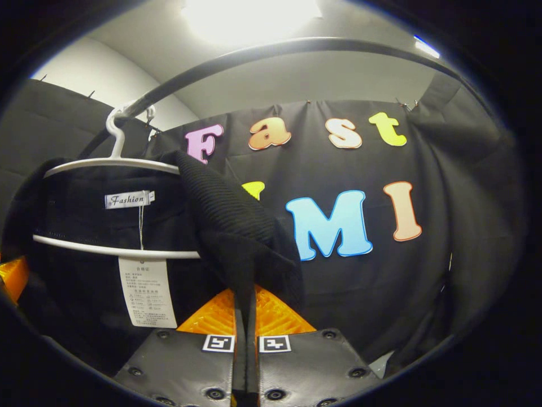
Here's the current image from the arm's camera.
[request] how far is the point at <116, 102> from the point at <100, 193> in real life
Answer in centimetres.
[reply] 201.8
[request] camera-to-point at <179, 116> minus camera-to-point at <116, 102>? Answer in centimetres.
[reply] 80.6
[request] How far away from the viewer does the point at <122, 223> sit? Answer in centimetres.
[reply] 13.2
[request] Which of the point at <344, 173> and the point at <100, 193> is at the front, depth-wise?
[reply] point at <100, 193>
[request] How far does the camera sit from the point at <116, 224>? Answer in centimetres.
[reply] 12.8
[request] Please give distance of the point at <368, 307> from the point at <344, 173>. Answer in centimetres.
[reply] 69.5
[request] Between the point at <179, 116> and the point at <116, 224>, how far is it? Answer in centimetres.
[reply] 236.1
[request] Give me the depth of the point at <368, 307>. Answer in centimetres.
[reply] 58.4
